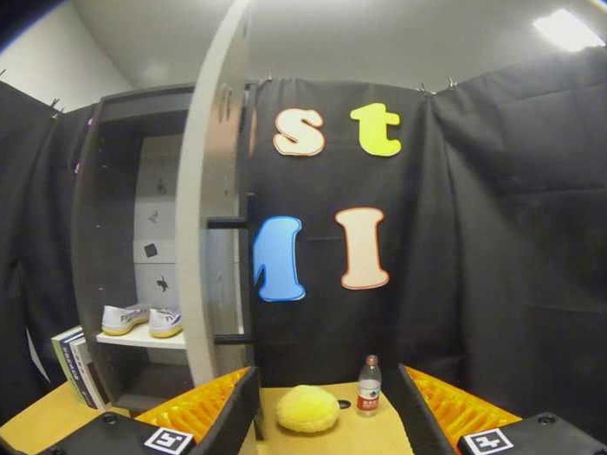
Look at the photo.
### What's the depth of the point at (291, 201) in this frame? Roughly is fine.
0.94 m

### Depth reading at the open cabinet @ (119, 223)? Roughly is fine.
0.65 m

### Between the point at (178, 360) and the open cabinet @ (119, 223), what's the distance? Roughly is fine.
0.48 m

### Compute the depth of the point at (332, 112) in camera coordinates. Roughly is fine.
1.02 m

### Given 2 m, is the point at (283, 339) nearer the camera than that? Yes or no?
yes

